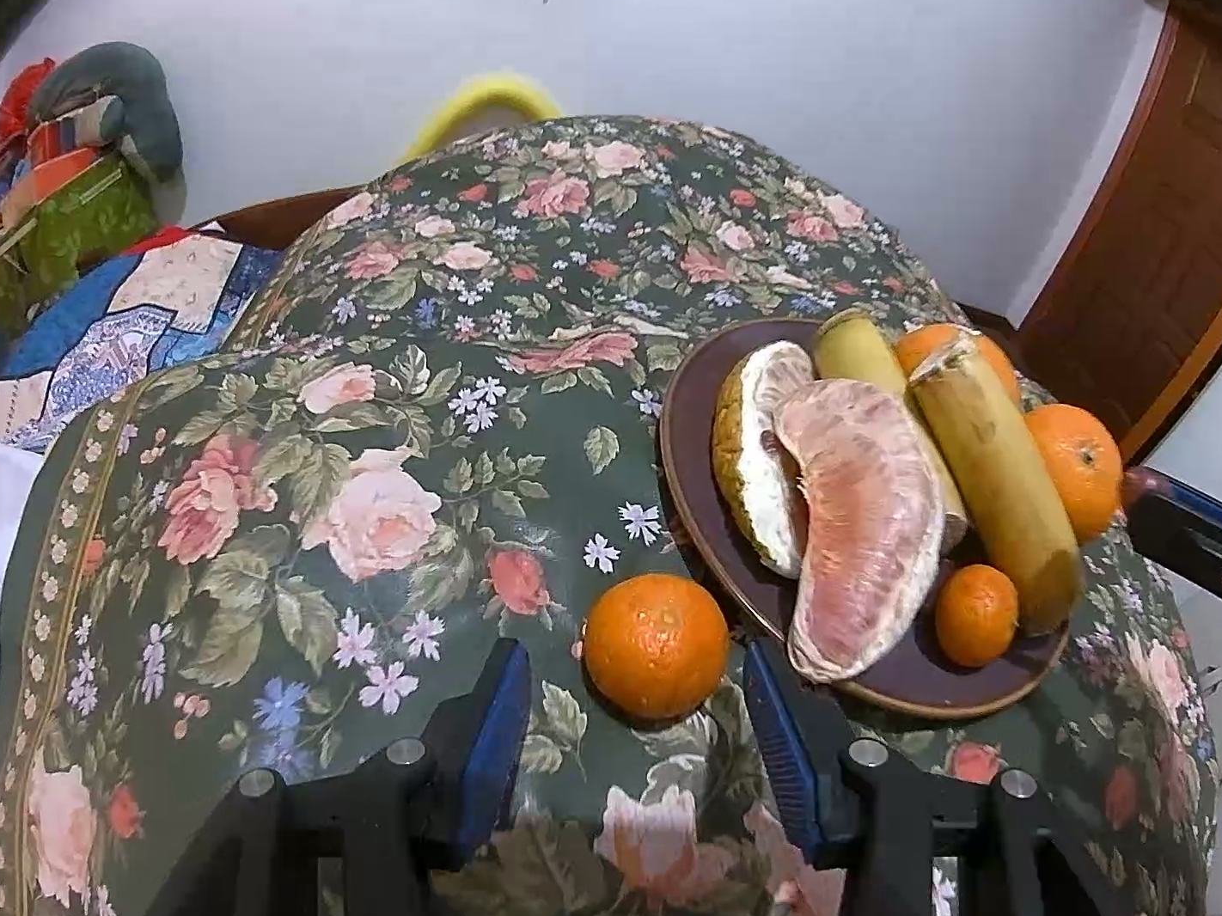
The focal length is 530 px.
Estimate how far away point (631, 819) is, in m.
0.117
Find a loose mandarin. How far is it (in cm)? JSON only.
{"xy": [656, 644], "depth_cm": 11.9}
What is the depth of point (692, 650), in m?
0.121
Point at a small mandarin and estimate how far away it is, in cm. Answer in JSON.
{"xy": [976, 614], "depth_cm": 14.1}
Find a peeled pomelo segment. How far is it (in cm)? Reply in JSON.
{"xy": [863, 522], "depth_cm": 13.9}
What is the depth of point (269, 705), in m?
0.104
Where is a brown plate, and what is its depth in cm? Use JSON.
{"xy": [682, 411], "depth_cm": 18.7}
